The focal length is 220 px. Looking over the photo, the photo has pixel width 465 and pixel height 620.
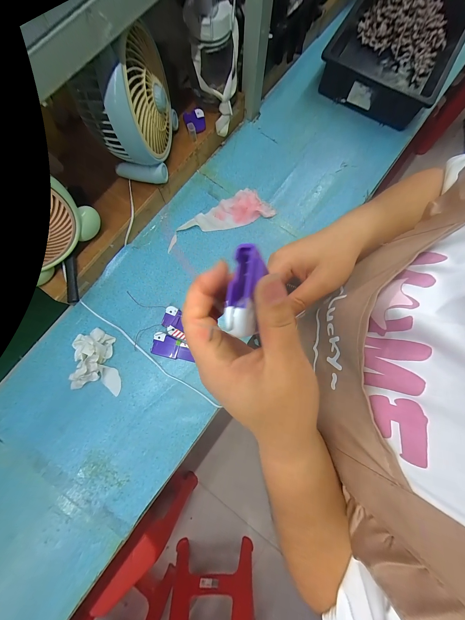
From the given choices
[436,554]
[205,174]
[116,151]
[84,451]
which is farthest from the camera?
[205,174]

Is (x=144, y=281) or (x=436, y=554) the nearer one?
(x=436, y=554)

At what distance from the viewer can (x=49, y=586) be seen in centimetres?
44.9

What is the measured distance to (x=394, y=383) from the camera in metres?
0.150

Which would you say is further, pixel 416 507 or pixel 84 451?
pixel 84 451

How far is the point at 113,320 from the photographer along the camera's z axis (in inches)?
21.35

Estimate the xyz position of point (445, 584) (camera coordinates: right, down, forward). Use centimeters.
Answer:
(10.5, 13.5, 11.0)

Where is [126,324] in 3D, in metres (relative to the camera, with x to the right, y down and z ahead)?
(-0.257, 0.035, 0.542)

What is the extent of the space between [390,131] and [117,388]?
3.334 feet

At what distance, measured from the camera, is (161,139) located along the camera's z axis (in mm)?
479

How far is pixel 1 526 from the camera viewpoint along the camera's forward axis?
45.7cm

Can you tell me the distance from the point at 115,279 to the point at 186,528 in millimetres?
1325

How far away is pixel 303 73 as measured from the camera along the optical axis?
2.125 ft

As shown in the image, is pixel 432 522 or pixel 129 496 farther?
pixel 129 496

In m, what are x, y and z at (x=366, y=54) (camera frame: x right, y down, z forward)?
(0.412, -0.787, 0.689)

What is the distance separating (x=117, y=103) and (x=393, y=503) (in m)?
0.595

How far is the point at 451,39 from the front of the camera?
26.62 inches

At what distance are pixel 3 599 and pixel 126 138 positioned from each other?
3.002 ft

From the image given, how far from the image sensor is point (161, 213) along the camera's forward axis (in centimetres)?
59.9

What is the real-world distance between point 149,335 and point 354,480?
471 millimetres

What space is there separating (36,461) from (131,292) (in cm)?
41.6

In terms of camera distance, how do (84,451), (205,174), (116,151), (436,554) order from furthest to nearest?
(205,174) > (84,451) > (116,151) > (436,554)

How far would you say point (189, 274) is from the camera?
1.872 ft
